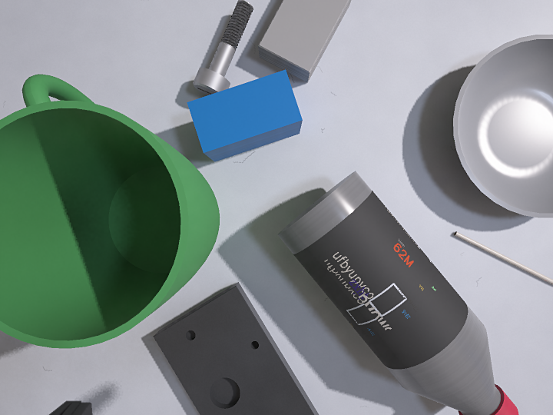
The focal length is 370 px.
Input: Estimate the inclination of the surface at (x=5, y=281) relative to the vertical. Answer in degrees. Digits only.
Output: 1
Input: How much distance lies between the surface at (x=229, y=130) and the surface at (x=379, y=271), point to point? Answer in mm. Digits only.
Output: 119
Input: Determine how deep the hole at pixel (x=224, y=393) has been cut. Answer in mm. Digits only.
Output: 6
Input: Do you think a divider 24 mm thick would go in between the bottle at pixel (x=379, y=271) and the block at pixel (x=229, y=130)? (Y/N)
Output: Y
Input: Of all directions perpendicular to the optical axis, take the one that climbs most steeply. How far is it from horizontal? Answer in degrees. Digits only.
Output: 1
